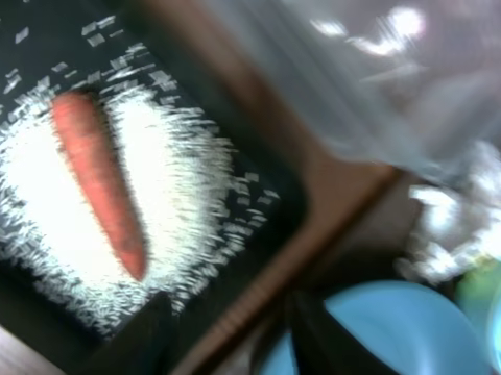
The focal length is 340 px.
Question: Could you tell me the width of the carrot located at 77,120? No need to be exact.
Answer: 26mm

Question: If you measured from the camera, would the light-blue bowl located at 400,318 or the carrot located at 77,120 be closer?
Answer: The carrot

Question: what length is the carrot located at 77,120
No need to be exact.
Answer: 129mm

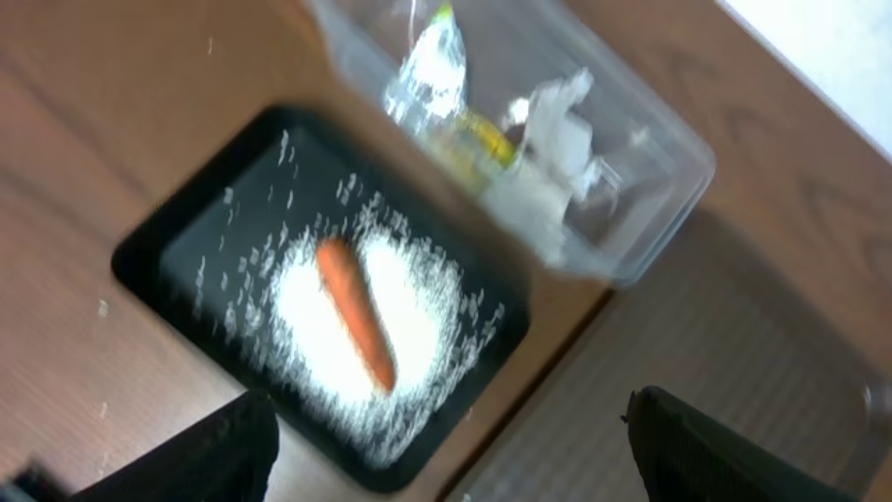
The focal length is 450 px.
Question: Could you tell me the width of the black tray located at 172,241? No need to be exact.
Answer: 202mm

Question: what length is the black tray located at 172,241
No need to be exact.
Answer: 284mm

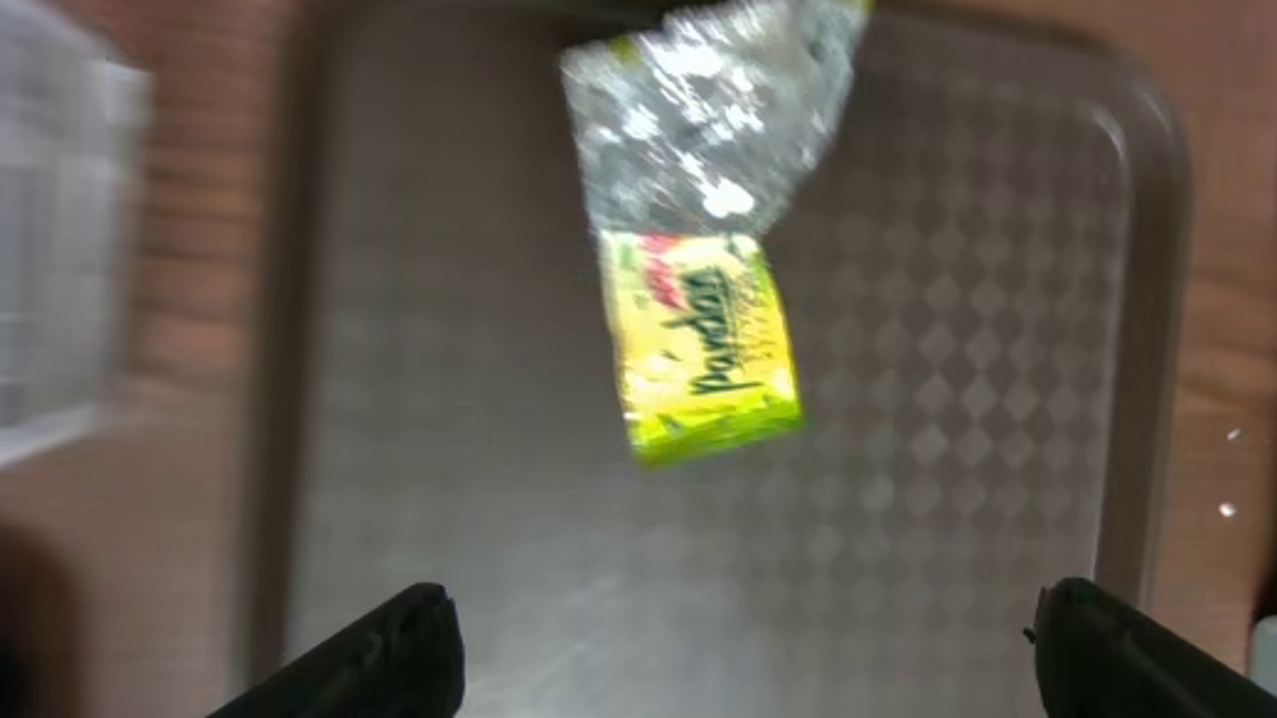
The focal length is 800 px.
Question: Could you tell me the width of the crinkled foil wrapper located at 704,97? No need to be exact.
Answer: 80mm

